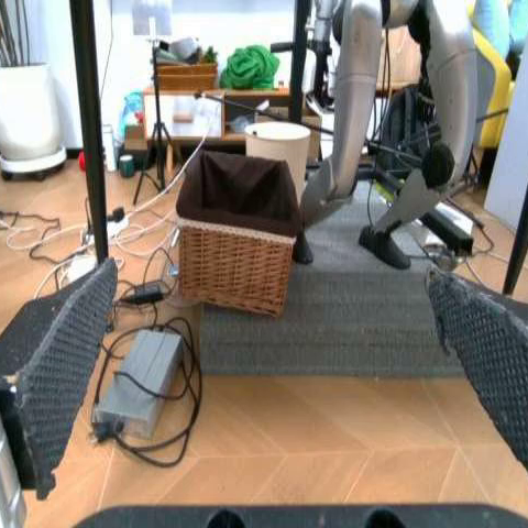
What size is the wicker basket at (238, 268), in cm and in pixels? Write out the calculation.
Real size ~ 28.6 cm
Edge pixels: (180, 259), (287, 276)
Size in the image = sqrt((287 - 180)**2 + (276 - 259)**2) = 108 px
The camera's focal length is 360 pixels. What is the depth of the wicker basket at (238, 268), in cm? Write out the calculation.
Distance = focal length * real size / size in the image = 360 * 28.6 / 108 = 95.3 cm
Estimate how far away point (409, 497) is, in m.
0.718
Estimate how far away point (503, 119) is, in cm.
185.6
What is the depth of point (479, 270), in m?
1.404
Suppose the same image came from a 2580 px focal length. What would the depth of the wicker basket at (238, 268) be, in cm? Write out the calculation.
Distance = focal length * real size / size in the image = 2580 * 28.6 / 108 = 683.2 cm
